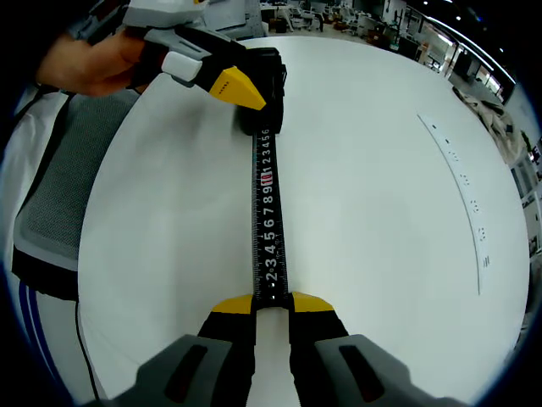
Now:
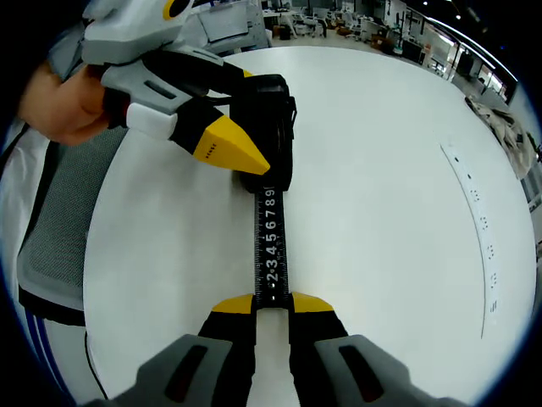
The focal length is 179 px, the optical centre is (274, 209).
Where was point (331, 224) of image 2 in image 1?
[316, 156]
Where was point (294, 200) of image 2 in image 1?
[284, 139]
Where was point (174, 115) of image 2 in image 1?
[200, 62]
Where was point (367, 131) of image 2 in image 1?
[348, 97]
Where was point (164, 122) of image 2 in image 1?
[193, 66]
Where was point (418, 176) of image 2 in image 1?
[394, 132]
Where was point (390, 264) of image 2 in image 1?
[372, 191]
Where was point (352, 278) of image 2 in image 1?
[337, 198]
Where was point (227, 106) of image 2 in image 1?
hidden
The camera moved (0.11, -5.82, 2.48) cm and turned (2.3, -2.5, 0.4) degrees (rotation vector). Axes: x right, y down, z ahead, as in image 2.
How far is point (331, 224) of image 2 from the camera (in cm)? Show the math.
Match in image 1: (316, 156)
Lens distortion: small
With the camera's turn undone = (316, 156) rotated by (-2.3, 2.5, -0.4) degrees = (323, 163)
Disparity in y = 163 - 224 = -61 px
Pixels from centre = 163 - 209 = -46 px
Depth = (focal length × move down - pixels from centre × move ahead) / disparity = (179 × (-5.82) - (-46) × 2.48) / (-61) = (-1041.78 - (-114.08)) / (-61) = -927.7 / (-61) = 15.2 cm
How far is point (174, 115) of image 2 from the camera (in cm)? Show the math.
Match in image 1: (200, 62)
Lens distortion: too large to triangulate
Depth ≈ 7.6 cm
